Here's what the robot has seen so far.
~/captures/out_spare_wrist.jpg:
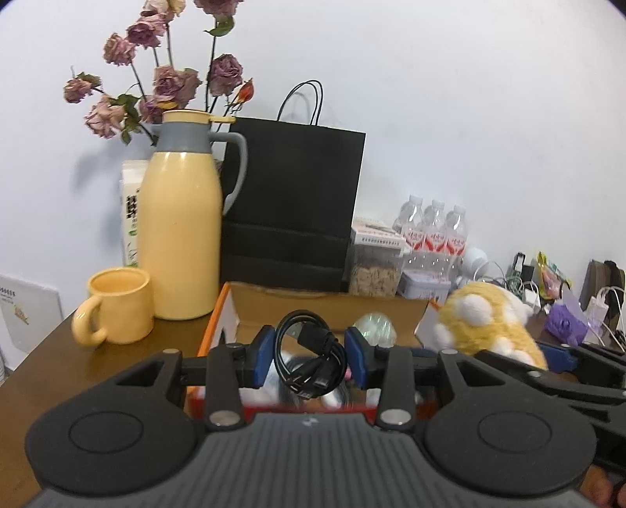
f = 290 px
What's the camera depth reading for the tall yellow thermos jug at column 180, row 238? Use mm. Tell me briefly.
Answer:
Close to 382 mm.
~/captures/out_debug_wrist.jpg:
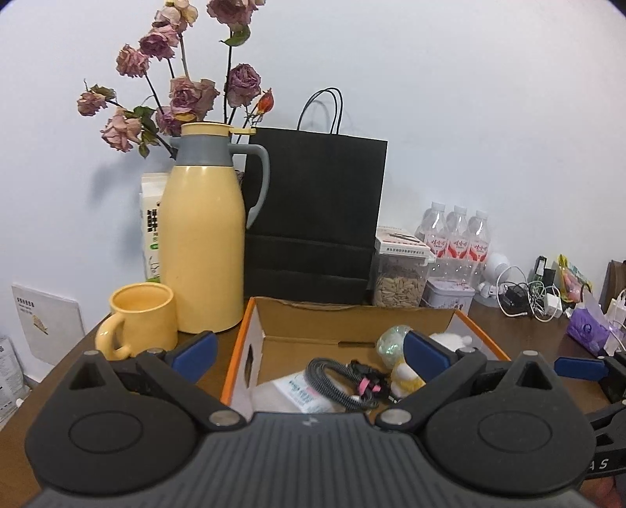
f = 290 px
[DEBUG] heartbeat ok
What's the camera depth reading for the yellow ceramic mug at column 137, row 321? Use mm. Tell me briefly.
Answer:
About 316 mm.
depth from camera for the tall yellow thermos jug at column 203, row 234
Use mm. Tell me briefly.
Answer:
Roughly 382 mm from the viewpoint.
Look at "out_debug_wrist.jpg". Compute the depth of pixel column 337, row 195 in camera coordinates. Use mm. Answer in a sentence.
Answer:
Its depth is about 519 mm.
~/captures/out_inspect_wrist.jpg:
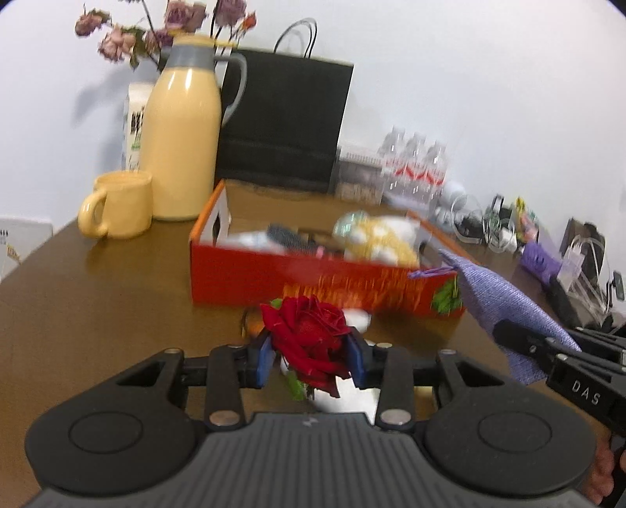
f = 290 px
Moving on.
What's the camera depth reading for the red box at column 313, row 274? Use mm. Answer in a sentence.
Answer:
I'd estimate 270 mm.
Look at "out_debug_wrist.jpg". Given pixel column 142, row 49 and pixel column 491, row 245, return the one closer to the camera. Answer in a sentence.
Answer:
Pixel column 142, row 49 is in front.
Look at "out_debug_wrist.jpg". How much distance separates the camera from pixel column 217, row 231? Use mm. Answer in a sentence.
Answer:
I'd estimate 392 mm.
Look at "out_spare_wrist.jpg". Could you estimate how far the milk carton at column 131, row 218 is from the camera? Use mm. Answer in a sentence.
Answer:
The milk carton at column 131, row 218 sits about 439 mm away.
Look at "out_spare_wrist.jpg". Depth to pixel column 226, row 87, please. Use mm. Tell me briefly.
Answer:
394 mm from the camera.
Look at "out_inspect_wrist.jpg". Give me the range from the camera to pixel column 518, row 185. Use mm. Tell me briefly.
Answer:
Depth: 774 mm.
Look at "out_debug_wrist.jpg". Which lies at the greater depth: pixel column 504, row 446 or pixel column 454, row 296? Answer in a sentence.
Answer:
Pixel column 454, row 296, it's more distant.
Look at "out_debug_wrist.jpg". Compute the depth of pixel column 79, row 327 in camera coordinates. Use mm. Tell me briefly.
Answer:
Maybe 711 mm.
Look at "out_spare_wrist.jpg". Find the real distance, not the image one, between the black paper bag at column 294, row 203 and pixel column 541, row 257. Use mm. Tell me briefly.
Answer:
Somewhere around 780 mm.
